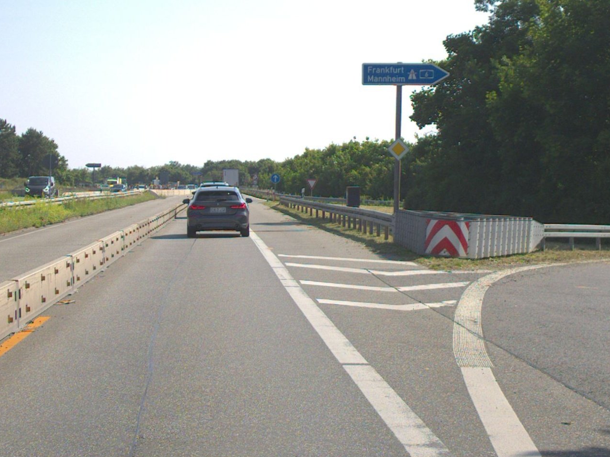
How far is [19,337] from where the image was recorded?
1636 centimetres

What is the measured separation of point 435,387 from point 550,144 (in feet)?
167

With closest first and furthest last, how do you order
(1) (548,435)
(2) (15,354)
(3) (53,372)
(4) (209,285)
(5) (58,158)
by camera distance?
1. (1) (548,435)
2. (3) (53,372)
3. (2) (15,354)
4. (4) (209,285)
5. (5) (58,158)

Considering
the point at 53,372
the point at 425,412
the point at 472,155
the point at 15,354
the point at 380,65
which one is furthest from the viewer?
the point at 472,155

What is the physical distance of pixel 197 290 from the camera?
77.9 feet

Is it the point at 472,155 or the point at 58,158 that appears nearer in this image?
the point at 472,155

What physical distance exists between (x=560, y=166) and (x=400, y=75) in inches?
323

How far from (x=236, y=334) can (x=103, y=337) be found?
1.37 m

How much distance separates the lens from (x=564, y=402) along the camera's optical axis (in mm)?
12004

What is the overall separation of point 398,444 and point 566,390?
10.3 ft

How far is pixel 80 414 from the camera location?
36.2ft

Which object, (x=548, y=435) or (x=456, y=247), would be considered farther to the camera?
(x=456, y=247)

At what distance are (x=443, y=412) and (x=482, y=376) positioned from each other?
7.23 ft

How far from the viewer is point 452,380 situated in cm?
1312

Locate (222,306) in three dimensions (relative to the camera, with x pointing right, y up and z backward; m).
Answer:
(-1.03, -0.98, -20.72)

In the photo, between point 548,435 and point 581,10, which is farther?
point 581,10

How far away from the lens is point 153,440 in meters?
9.79

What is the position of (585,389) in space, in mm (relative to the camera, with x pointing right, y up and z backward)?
(2155, -1228, -12790)

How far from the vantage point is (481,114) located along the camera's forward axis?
73.0 meters

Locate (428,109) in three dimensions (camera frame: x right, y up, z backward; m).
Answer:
(5.43, 5.21, -72.67)

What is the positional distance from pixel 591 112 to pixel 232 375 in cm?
4708

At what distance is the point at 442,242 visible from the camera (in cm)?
3261

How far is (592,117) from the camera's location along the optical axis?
61268 mm
